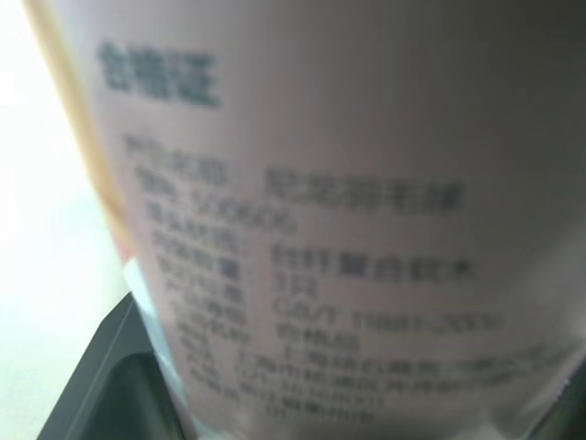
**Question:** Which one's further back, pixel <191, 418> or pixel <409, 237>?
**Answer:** pixel <191, 418>

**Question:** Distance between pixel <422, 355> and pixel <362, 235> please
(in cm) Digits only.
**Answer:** 2.1

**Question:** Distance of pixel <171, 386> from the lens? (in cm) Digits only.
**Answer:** 6.6

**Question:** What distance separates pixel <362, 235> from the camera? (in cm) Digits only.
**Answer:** 4.3

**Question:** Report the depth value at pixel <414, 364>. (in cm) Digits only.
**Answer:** 5.3

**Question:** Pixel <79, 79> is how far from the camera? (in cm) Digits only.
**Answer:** 4.5

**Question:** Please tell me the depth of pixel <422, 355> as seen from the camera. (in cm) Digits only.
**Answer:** 5.2

